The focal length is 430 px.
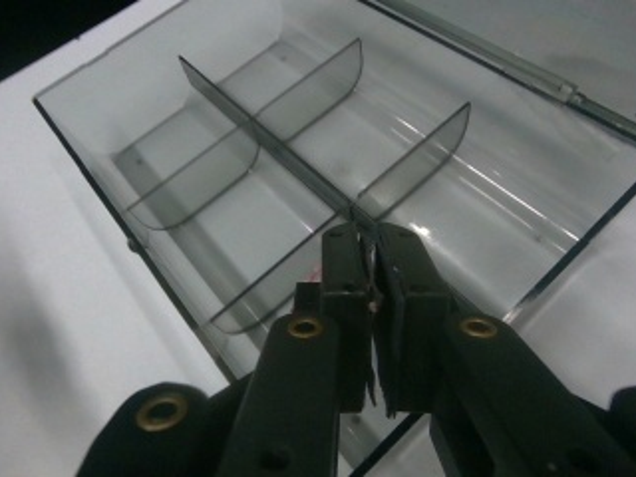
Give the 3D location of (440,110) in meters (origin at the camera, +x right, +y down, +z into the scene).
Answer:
(0.052, -0.055, 0.184)

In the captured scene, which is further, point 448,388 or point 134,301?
point 134,301

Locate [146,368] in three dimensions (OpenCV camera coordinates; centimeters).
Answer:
(-6.2, 4.7, 15.7)

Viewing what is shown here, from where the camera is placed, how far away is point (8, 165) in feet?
0.73

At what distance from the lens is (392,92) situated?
19.4 cm

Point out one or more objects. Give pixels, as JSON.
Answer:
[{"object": "box", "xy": [201, 150]}]

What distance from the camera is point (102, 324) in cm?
16.9

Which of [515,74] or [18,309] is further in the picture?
[18,309]

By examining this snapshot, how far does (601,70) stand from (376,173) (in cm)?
10.9

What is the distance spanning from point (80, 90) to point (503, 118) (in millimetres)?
175

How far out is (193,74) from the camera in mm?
194

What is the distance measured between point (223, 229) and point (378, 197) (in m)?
0.07

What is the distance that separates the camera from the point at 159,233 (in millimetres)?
183

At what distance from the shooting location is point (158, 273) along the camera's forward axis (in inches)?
4.05

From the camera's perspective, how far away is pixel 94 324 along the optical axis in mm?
169

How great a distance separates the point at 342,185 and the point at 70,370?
0.13 meters

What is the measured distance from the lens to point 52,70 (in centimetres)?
25.7

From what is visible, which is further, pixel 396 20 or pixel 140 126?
pixel 140 126
